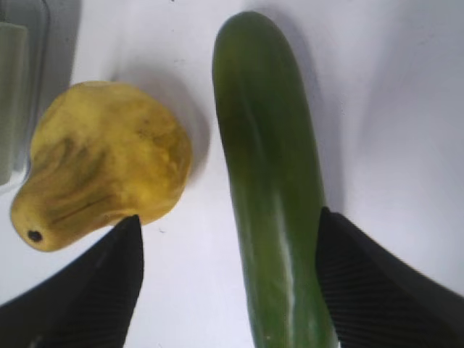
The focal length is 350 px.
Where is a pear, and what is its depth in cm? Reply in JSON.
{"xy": [109, 167], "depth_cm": 14.5}
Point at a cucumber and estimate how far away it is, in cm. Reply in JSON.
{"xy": [268, 182], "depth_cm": 14.5}
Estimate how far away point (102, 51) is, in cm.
20.3
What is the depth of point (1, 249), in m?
0.26
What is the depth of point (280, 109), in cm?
14.4
